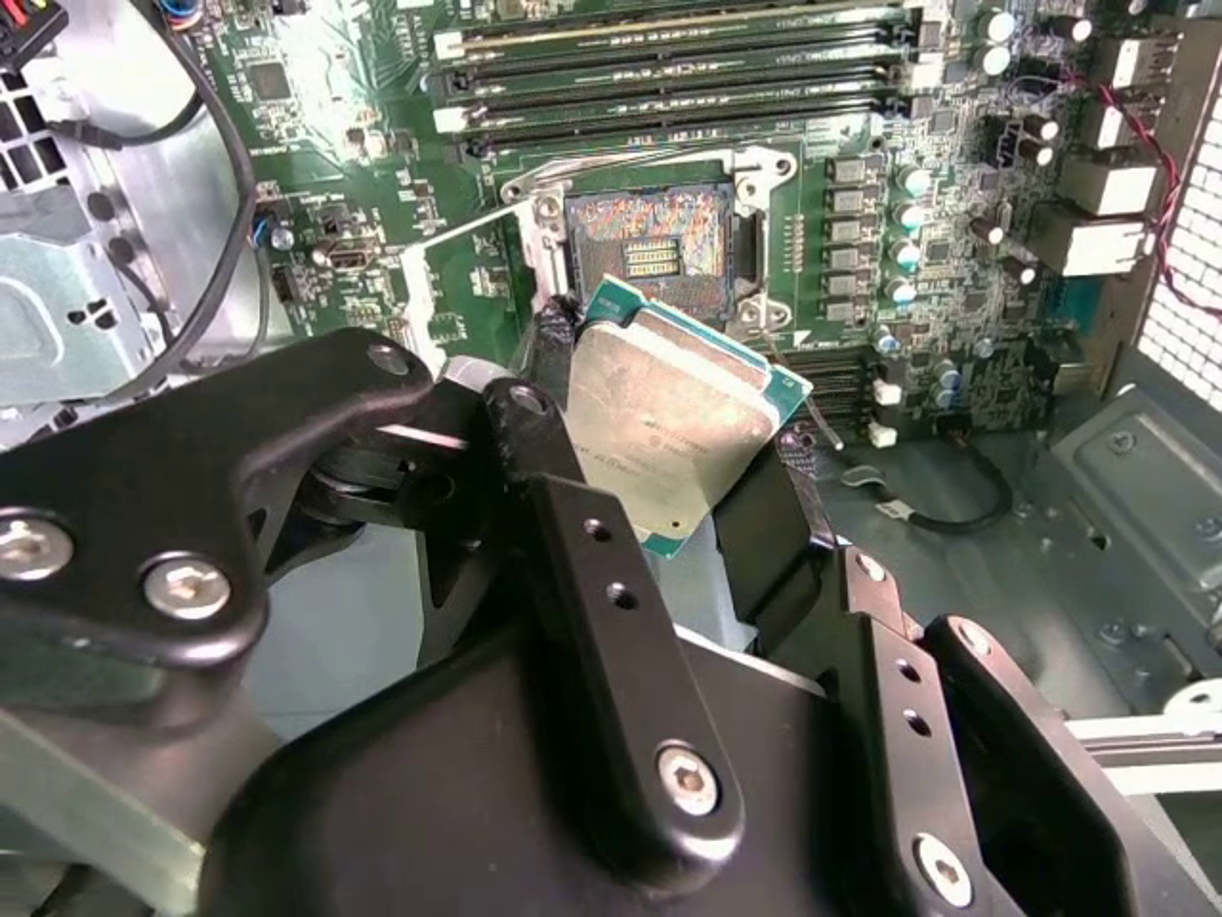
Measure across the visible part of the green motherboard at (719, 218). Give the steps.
Real size ≈ 27.5 cm
Opposite edges: (272, 218), (1032, 218)
Apparent size = 1032 - 272 = 760 px
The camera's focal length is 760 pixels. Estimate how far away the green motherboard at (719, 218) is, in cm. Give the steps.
Depth = focal length × real size / apparent size = 760 × 27.5 / 760 = 27.5 cm
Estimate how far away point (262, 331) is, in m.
0.312
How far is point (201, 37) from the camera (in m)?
0.240
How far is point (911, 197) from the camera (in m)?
0.267
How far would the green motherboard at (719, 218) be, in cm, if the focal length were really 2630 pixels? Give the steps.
Depth = focal length × real size / apparent size = 2630 × 27.5 / 760 = 95.2 cm
